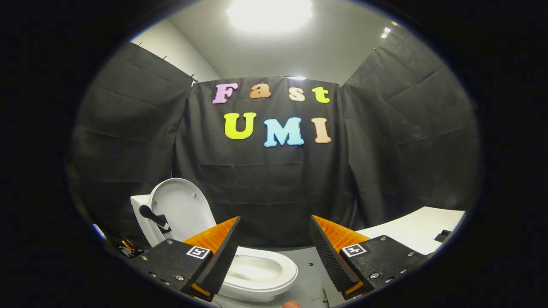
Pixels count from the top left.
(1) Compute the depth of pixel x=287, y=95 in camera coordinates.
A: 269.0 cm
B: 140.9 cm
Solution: B
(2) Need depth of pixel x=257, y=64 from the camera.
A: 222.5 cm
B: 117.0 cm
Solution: A
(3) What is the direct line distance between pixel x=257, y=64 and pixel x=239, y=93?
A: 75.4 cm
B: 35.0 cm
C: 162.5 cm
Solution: C
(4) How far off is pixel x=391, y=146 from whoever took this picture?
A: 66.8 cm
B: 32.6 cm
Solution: A
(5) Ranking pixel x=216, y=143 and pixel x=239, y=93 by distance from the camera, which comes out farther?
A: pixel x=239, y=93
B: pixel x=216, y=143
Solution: A
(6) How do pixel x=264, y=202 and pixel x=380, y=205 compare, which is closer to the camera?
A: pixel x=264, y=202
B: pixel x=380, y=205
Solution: B
